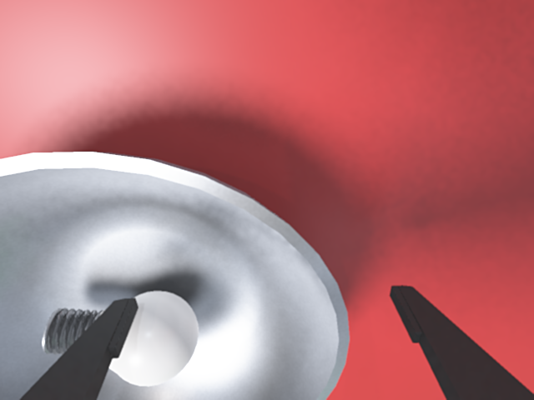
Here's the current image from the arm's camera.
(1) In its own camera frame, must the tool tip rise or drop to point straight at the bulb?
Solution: down
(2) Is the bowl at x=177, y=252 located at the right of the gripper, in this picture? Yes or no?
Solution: no
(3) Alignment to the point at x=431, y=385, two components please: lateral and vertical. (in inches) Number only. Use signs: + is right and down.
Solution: 3.2, 3.4
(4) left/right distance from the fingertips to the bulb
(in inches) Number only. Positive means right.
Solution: -1.3
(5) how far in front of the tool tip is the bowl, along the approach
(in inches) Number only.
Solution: 0.7
